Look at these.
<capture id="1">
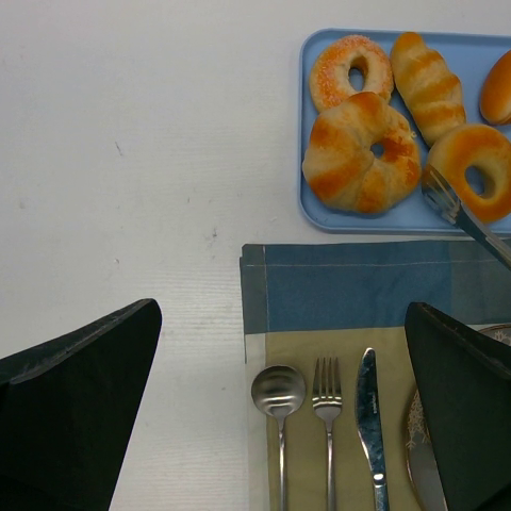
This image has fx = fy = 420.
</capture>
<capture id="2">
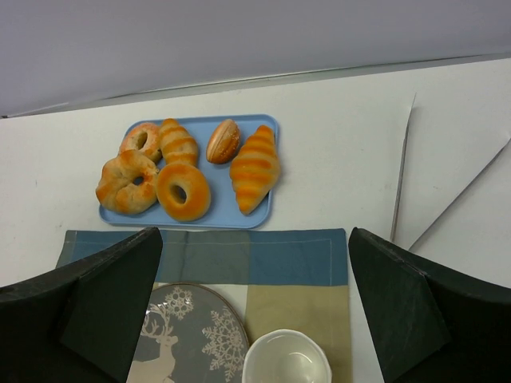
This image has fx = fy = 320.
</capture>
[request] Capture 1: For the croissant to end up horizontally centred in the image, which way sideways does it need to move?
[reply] left
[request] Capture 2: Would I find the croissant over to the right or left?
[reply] left
